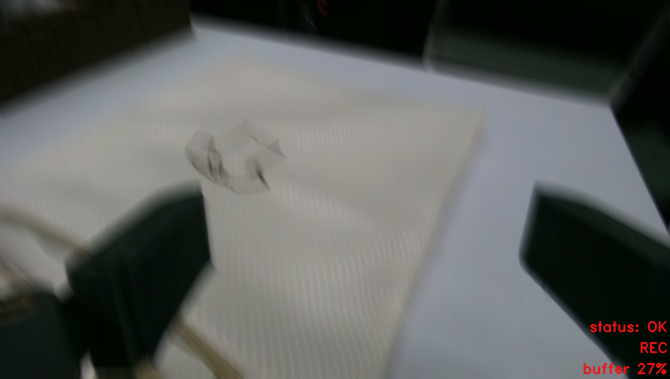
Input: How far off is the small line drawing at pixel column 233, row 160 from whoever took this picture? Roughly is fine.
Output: about 272 mm
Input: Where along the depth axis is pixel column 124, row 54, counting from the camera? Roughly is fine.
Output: about 404 mm
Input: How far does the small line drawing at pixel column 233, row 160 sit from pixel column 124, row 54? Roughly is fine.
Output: about 254 mm
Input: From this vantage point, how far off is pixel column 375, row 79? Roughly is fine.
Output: about 409 mm
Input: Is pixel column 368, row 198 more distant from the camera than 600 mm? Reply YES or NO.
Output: NO
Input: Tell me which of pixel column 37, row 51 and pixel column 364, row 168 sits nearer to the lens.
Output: pixel column 364, row 168
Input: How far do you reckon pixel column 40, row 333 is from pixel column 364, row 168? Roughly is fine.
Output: about 238 mm
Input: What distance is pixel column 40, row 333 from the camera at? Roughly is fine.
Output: about 51 mm
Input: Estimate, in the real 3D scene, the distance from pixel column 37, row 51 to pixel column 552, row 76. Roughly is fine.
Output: about 1651 mm
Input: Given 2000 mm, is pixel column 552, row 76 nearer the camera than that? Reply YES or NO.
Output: YES
